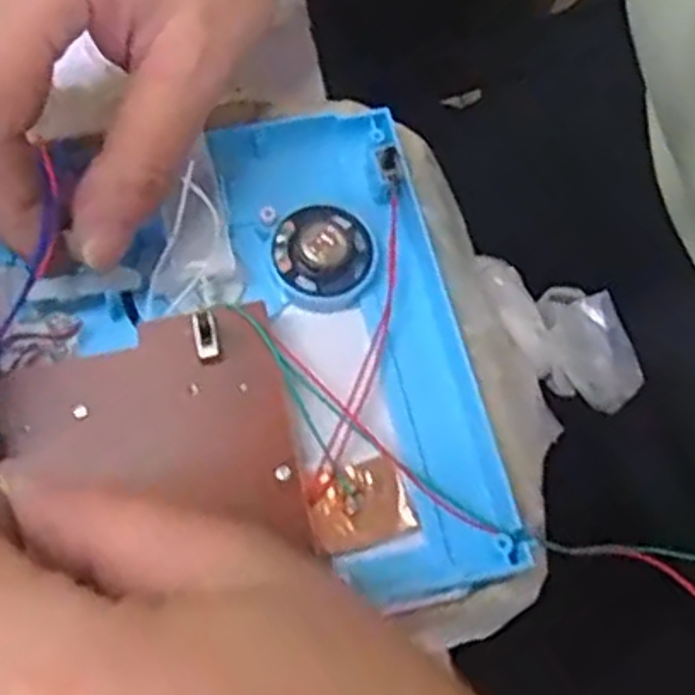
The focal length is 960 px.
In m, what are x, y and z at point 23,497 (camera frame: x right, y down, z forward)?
(-0.067, 0.029, 0.200)

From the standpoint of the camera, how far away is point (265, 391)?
253 mm

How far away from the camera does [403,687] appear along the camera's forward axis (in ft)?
0.550

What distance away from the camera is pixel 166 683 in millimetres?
151

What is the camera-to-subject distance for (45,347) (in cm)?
25.6

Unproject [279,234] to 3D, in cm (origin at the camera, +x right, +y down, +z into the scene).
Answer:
(-2.0, -3.3, 27.1)

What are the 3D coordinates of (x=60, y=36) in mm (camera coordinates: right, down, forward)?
(-66, -71, 207)

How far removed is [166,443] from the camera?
24.8 cm

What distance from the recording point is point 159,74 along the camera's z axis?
0.223 meters

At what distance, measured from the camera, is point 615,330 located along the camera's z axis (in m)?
0.263

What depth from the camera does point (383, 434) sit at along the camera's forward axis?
0.866 ft

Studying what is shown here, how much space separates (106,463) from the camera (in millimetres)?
245
